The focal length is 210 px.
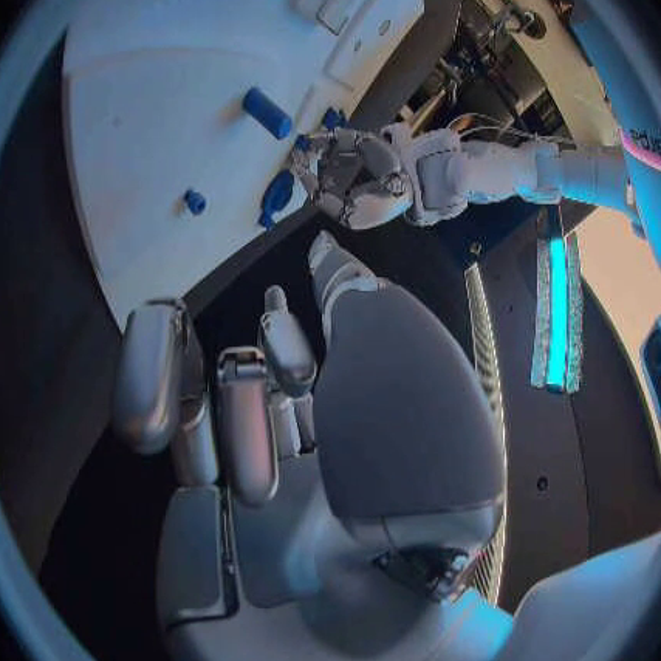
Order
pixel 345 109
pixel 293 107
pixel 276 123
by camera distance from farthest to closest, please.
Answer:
pixel 345 109 > pixel 293 107 > pixel 276 123

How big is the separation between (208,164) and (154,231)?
58 mm

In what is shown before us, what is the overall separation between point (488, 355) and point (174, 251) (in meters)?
2.509

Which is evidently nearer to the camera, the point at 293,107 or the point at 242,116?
the point at 242,116

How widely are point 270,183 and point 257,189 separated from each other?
0.028 meters

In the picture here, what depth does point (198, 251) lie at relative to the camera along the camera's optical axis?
202mm

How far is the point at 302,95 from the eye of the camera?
0.162m

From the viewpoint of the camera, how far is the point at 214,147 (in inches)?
4.70

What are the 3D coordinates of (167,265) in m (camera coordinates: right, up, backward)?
(-0.156, 0.049, -0.161)

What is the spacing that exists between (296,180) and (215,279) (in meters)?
0.189

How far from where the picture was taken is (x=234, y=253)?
0.319m

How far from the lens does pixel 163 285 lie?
173 millimetres

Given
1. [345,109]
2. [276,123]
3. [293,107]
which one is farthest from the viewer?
[345,109]

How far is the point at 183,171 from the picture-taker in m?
0.108

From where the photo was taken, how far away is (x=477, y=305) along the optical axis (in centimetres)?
232.3

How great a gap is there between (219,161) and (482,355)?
2.542 m

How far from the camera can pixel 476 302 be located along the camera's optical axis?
2.379m

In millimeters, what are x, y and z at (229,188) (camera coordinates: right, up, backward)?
(-100, 113, -175)

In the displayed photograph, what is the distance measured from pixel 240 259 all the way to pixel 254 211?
117 millimetres

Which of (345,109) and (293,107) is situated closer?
(293,107)

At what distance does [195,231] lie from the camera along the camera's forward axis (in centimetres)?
17.1

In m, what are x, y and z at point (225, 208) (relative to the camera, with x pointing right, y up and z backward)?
(-0.114, 0.105, -0.194)
